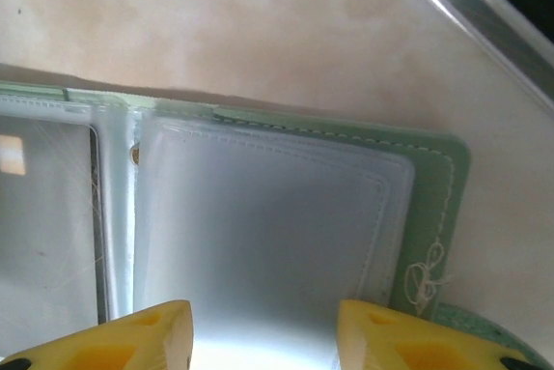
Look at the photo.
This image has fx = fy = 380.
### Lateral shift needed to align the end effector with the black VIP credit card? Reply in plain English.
About 2.9 inches to the left, I think.

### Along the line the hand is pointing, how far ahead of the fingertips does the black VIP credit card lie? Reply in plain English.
Close to 1.1 inches.

